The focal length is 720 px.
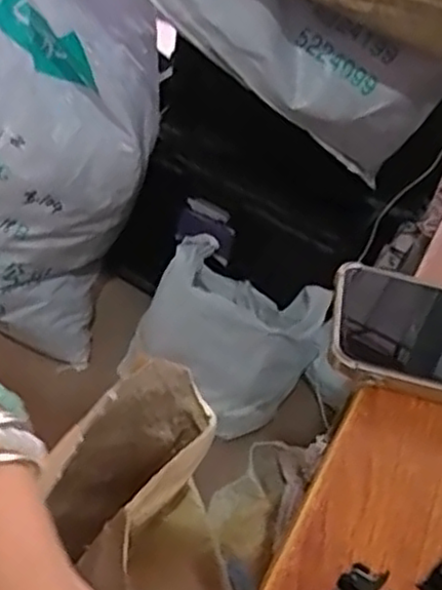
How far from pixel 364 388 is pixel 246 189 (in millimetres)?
685

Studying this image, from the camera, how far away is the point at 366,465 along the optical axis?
0.33 metres

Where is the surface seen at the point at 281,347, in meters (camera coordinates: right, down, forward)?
(0.083, 0.072, 1.010)

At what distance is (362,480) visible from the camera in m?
0.32

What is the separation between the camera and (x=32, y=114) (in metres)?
0.92

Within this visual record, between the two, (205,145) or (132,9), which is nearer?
(132,9)

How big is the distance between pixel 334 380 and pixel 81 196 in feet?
1.57

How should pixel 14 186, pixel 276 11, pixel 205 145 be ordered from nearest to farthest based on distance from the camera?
pixel 276 11 < pixel 14 186 < pixel 205 145

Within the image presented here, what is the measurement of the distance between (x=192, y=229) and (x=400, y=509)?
847 mm

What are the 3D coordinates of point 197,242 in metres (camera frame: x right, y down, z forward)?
(-0.037, -0.080, 1.090)

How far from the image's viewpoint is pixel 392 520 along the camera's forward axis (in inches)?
12.23

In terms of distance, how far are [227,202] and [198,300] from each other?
0.15 meters

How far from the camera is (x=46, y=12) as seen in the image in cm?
79.7

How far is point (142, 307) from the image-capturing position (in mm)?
1262

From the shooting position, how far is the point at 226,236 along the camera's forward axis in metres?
1.09

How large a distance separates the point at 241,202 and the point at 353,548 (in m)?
0.77

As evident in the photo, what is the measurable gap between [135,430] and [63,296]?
73.3 cm

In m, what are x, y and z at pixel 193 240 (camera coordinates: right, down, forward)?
(-0.042, -0.083, 1.084)

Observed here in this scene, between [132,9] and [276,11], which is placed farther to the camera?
[132,9]

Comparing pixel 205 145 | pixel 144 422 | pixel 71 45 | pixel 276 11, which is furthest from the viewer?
pixel 205 145

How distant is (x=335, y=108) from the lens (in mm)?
798

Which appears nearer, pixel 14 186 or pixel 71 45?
pixel 71 45

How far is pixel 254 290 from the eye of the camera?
3.556 ft
